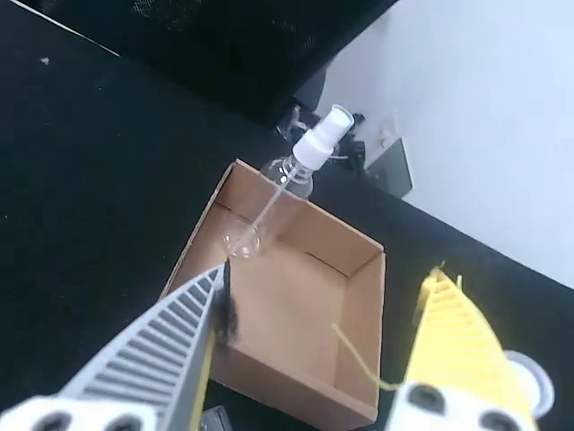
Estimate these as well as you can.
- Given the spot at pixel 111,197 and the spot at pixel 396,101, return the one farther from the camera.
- Farther: the spot at pixel 396,101
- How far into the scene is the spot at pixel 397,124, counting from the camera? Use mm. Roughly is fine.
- Roughly 1347mm from the viewpoint.
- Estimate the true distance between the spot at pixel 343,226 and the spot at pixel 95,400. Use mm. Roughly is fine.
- My estimate is 295mm.
